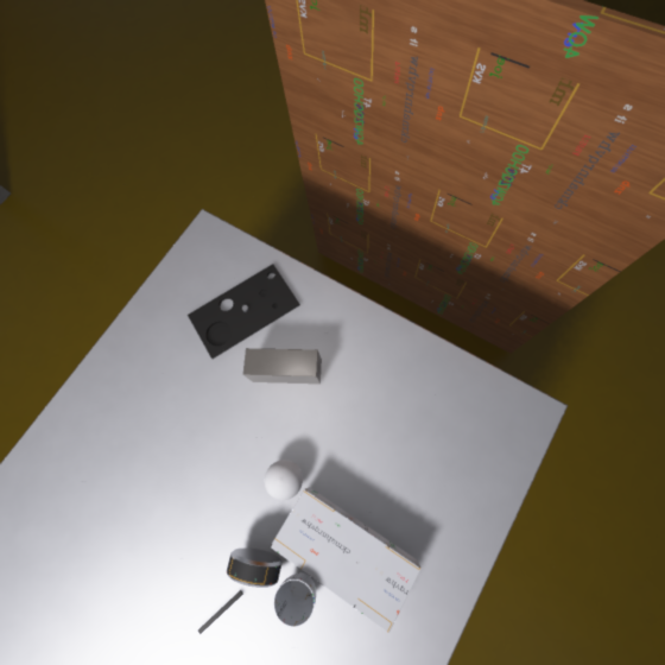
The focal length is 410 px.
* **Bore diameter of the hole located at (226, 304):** 29 mm
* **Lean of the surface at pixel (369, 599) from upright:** 90°
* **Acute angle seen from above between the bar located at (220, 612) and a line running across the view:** 41°
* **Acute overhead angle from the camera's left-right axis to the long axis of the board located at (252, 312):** 32°
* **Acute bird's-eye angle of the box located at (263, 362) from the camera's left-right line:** 2°
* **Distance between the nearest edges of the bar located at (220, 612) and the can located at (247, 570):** 32 mm
